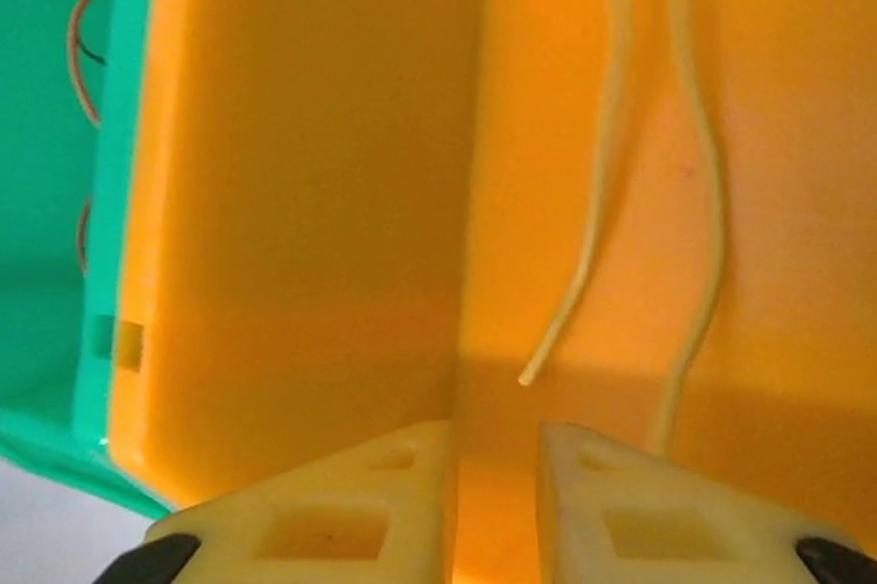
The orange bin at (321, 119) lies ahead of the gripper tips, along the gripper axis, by 2.0 in.
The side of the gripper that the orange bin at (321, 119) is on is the left.
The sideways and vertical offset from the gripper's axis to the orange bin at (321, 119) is 1.2 in to the left and 1.0 in up.
